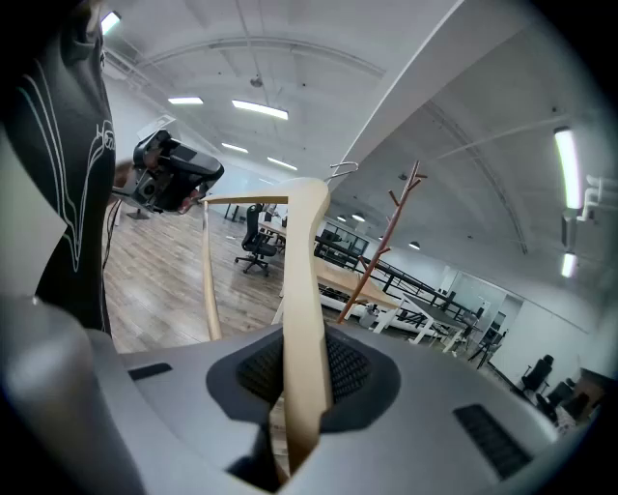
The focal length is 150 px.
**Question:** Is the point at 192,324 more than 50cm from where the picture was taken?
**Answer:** Yes

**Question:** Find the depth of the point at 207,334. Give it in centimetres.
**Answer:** Depth: 94.6cm.

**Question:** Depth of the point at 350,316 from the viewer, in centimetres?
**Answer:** Roughly 222.8cm from the viewpoint.

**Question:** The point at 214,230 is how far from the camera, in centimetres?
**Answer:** Depth: 340.8cm.

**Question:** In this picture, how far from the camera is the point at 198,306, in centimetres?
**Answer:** 115.2cm.

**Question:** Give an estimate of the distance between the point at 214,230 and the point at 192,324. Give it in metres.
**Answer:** Roughly 3.076m.

